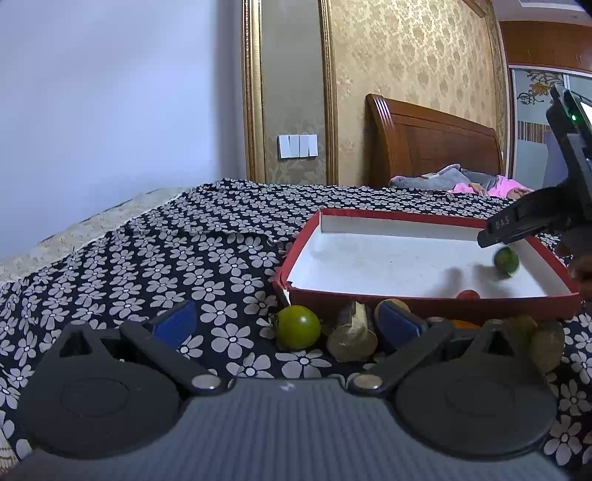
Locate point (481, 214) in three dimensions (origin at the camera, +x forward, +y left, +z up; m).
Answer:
(0.472, -0.407, 0.044)

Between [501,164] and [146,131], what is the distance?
2.771 m

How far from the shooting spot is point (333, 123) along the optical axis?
1084 mm

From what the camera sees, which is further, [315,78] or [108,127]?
[315,78]

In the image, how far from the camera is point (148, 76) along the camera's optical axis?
750mm

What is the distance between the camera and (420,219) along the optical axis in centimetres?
35.0

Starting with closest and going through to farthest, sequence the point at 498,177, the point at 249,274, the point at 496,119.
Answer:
the point at 249,274, the point at 498,177, the point at 496,119

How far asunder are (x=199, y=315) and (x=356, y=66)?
132.3 centimetres

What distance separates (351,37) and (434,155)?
81.0cm

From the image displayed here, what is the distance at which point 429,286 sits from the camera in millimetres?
253

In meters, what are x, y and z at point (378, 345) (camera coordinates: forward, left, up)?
(0.175, -0.064, -0.077)

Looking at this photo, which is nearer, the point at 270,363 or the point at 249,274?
the point at 270,363

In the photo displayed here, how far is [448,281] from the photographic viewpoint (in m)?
0.257

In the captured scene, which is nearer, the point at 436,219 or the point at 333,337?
the point at 333,337

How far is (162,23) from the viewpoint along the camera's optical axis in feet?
2.309

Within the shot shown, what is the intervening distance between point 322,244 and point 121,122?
31.60 inches

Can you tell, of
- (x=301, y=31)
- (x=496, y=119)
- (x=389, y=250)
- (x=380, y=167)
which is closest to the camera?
(x=389, y=250)

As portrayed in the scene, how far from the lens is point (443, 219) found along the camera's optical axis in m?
0.341

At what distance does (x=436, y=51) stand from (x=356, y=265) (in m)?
1.917

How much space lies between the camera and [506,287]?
0.229 meters

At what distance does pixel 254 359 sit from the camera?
0.172 m

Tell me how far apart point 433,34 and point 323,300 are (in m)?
2.053

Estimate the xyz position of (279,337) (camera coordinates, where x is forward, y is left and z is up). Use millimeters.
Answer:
(187, 6, -72)
